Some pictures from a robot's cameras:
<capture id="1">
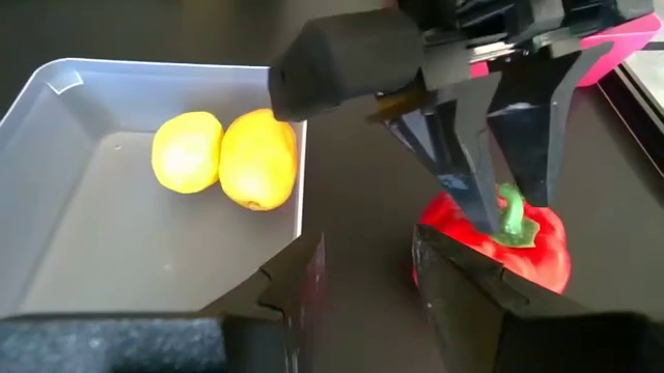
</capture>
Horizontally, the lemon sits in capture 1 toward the left.
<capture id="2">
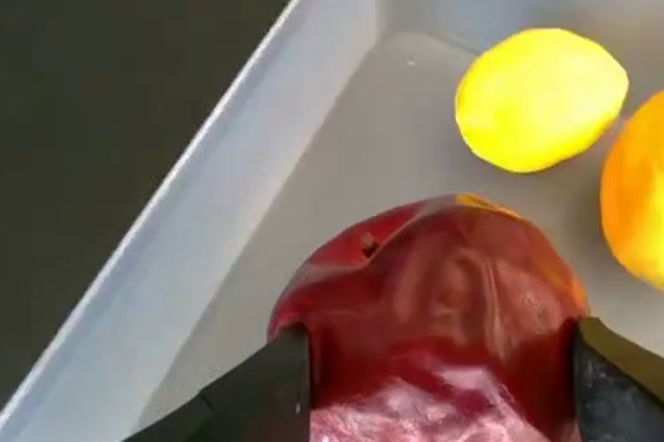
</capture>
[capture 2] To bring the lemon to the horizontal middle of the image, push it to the left.
